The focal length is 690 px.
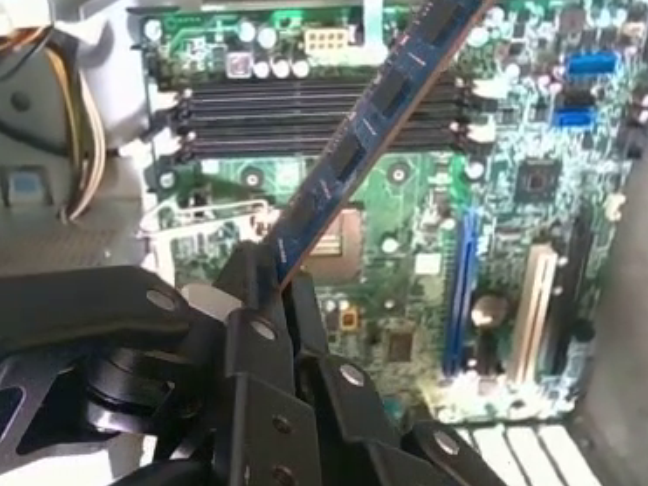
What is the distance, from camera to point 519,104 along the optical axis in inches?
13.99

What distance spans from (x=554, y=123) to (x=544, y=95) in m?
0.015

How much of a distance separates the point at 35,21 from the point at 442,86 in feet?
0.681

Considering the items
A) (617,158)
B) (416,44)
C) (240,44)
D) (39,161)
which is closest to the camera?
(416,44)

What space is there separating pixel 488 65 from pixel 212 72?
130mm

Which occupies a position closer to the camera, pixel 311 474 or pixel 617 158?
pixel 311 474

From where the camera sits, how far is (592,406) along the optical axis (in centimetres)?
42.2

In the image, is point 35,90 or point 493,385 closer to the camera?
point 35,90

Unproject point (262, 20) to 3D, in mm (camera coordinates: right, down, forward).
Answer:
(-29, -101, 325)

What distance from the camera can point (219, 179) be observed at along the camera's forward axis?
13.92 inches

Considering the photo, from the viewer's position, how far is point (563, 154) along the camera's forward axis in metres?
0.369

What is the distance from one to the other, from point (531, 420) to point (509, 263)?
0.374ft

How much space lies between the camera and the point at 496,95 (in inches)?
13.07

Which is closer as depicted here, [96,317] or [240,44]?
[96,317]

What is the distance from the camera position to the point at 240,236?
0.360m

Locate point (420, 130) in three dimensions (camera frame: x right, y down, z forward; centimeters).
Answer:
(4.6, -5.4, 35.0)

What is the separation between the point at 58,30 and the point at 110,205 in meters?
0.090

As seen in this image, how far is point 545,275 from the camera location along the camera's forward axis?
1.250 feet

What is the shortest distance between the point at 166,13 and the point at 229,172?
0.080 metres

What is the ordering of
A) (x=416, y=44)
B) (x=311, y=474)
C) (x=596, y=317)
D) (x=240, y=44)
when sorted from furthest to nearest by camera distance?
(x=596, y=317)
(x=240, y=44)
(x=416, y=44)
(x=311, y=474)

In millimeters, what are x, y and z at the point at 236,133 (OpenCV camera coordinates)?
(-43, -53, 340)

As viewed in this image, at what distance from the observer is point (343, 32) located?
1.052 feet

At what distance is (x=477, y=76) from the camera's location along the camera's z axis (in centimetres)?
34.4
